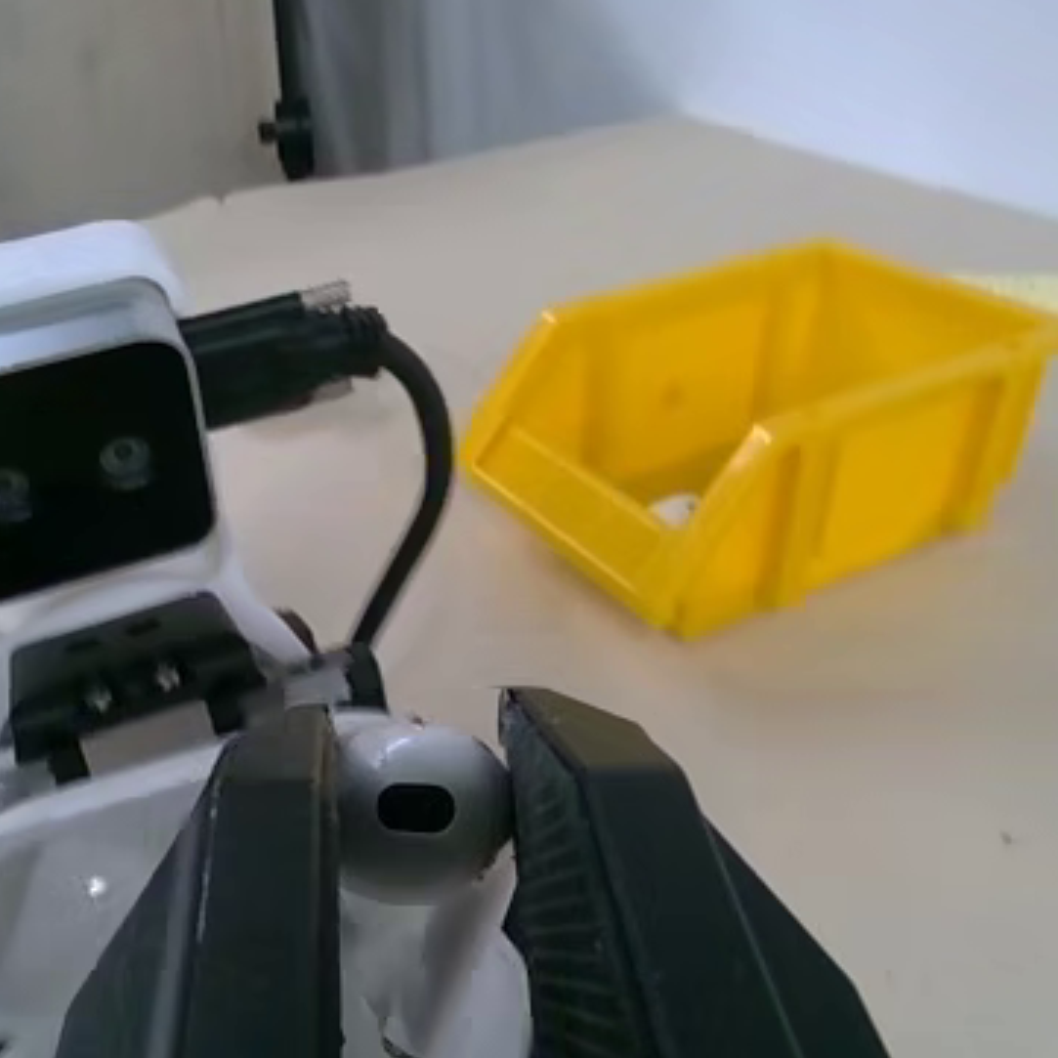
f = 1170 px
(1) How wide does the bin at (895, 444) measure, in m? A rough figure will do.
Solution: Looks like 0.18 m.
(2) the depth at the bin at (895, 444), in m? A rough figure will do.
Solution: 0.36 m or so.
